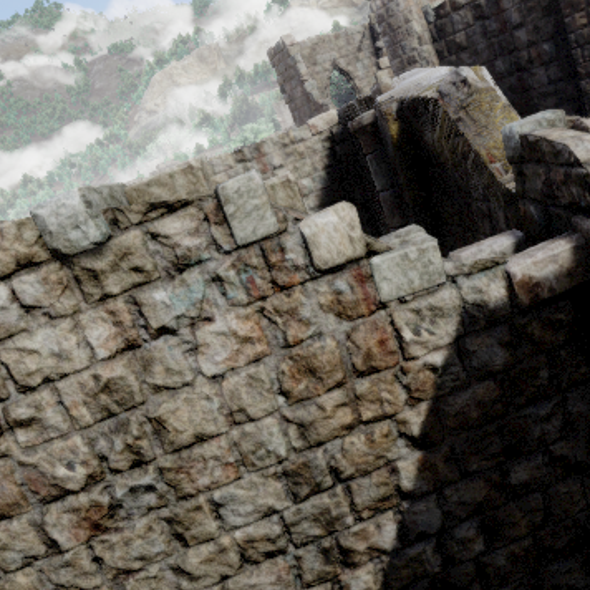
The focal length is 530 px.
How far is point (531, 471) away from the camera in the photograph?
4.51m

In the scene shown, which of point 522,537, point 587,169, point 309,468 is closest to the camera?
point 587,169

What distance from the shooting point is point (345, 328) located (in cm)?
408

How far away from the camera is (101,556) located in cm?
439

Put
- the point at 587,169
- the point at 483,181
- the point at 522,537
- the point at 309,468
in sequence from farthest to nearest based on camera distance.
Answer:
the point at 483,181, the point at 522,537, the point at 309,468, the point at 587,169

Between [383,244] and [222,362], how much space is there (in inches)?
59.4

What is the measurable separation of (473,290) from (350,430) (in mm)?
1487

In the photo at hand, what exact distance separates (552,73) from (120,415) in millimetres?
12000

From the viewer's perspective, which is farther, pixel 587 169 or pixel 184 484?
pixel 184 484

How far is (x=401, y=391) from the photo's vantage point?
4228mm

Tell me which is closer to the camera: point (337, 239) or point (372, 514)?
point (337, 239)

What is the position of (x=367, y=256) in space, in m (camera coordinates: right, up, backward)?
(0.56, 0.30, -3.99)

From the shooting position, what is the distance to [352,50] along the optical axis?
25.7 meters

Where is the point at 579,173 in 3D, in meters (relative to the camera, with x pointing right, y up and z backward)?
(2.10, 0.90, -3.72)

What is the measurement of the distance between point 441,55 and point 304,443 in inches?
498

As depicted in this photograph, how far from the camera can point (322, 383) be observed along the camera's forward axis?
4145 mm

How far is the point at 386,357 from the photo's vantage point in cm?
413

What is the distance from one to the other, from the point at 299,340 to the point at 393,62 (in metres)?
12.8

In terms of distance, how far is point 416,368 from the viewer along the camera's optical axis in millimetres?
4180

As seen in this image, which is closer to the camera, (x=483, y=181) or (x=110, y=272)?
(x=110, y=272)

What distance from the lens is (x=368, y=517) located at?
451cm

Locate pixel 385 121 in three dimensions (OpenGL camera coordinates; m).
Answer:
(1.39, 2.63, -7.91)

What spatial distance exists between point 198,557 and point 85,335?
2.05m
